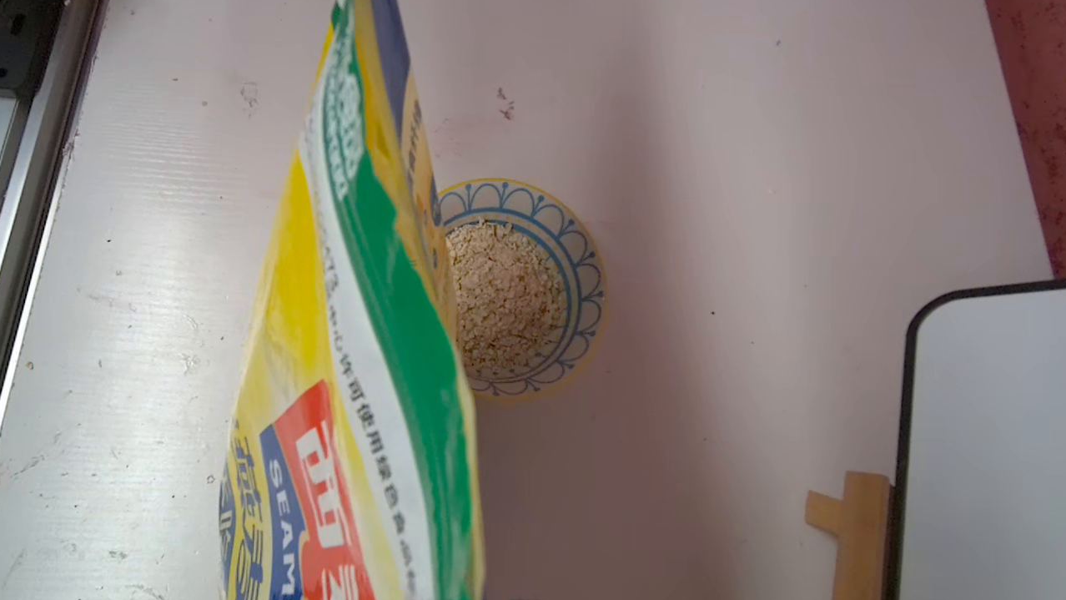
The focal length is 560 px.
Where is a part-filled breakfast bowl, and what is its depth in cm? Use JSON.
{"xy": [525, 264], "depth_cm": 33.7}
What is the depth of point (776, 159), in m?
0.417
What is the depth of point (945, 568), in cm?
28.0
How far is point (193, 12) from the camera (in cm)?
39.2
